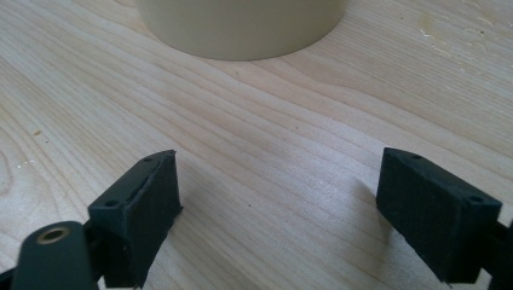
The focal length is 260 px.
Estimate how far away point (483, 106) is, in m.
0.124
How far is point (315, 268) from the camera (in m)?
0.090
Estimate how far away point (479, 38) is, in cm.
14.8
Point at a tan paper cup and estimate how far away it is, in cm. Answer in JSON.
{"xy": [219, 29], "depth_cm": 12.3}
